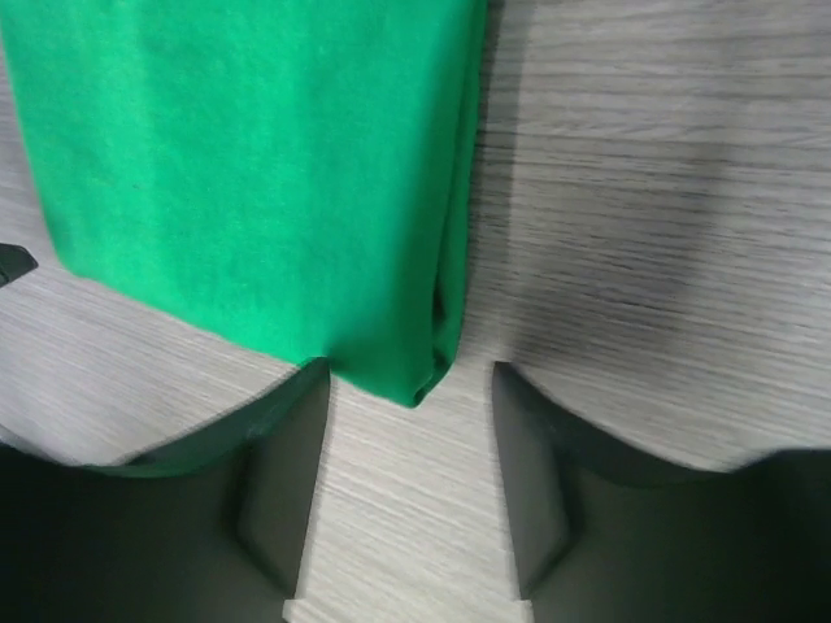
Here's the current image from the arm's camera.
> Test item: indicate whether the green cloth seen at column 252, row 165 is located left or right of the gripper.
Left
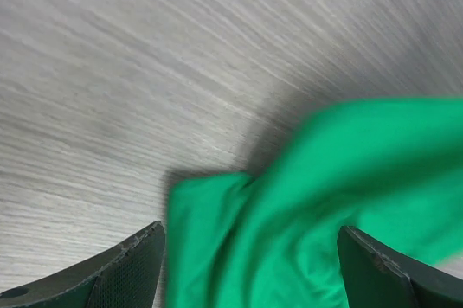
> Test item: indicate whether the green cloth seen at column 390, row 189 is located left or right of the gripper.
Right
